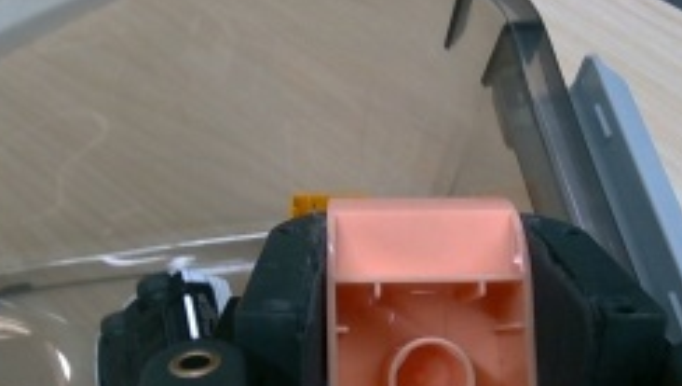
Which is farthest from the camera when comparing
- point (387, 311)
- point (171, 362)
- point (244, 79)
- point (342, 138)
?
point (342, 138)

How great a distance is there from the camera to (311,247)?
8.9cm

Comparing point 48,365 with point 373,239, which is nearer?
point 373,239

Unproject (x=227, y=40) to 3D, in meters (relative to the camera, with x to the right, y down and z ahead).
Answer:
(-0.033, -0.045, 0.183)

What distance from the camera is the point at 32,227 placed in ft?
0.843

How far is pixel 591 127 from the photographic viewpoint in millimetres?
161

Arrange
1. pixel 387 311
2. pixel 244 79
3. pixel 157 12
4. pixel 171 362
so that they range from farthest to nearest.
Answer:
pixel 244 79, pixel 157 12, pixel 387 311, pixel 171 362

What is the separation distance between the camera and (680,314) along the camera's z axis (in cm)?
12.6

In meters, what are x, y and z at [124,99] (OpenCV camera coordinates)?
(-0.069, -0.030, 0.199)

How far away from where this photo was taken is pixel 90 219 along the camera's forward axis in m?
0.260

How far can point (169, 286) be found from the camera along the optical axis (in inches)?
7.75

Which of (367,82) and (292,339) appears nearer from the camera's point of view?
(292,339)

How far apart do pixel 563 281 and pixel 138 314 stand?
16.2 centimetres

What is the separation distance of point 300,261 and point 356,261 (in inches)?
0.44

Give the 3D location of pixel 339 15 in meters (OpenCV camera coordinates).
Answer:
(0.000, -0.050, 0.176)

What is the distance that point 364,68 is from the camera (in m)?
0.193

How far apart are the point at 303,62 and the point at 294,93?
15mm

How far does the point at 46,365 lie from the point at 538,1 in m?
0.305

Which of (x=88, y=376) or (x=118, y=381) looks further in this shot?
(x=88, y=376)

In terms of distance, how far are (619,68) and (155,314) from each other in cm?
26.1

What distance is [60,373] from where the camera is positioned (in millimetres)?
237

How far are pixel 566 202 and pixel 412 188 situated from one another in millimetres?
111

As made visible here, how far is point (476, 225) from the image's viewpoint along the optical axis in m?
0.093
